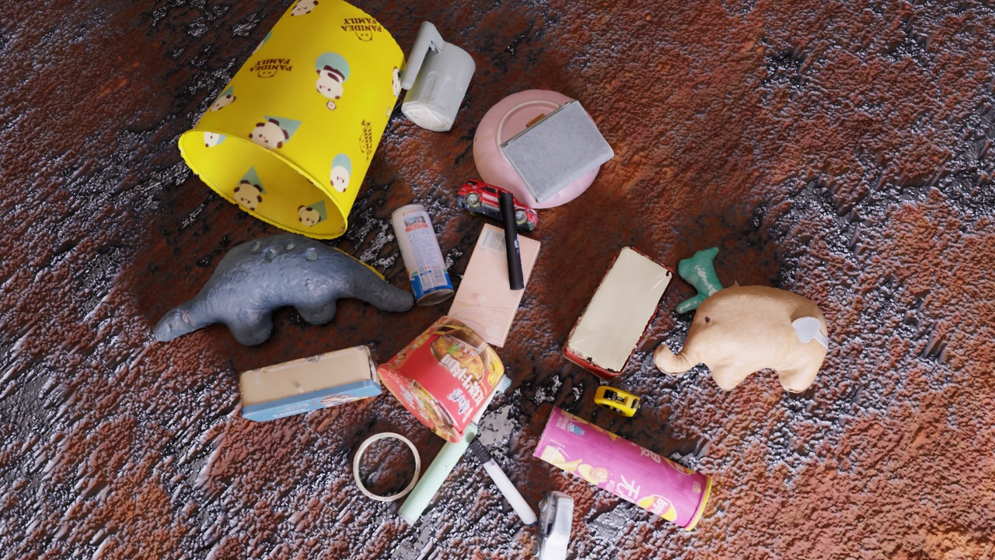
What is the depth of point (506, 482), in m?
0.895
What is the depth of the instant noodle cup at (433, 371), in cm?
90.1
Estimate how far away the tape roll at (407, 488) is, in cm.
91.8
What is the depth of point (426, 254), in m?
0.957
